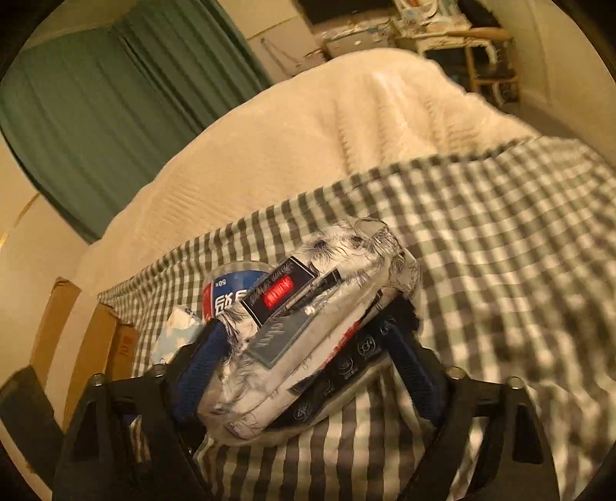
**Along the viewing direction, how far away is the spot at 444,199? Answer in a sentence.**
The photo places the spot at 444,199 at a depth of 15.1 centimetres.

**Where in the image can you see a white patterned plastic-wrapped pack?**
308,338

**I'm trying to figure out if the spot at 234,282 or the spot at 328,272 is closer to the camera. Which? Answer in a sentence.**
In the comparison between the spot at 234,282 and the spot at 328,272, the closer to the camera is the spot at 328,272.

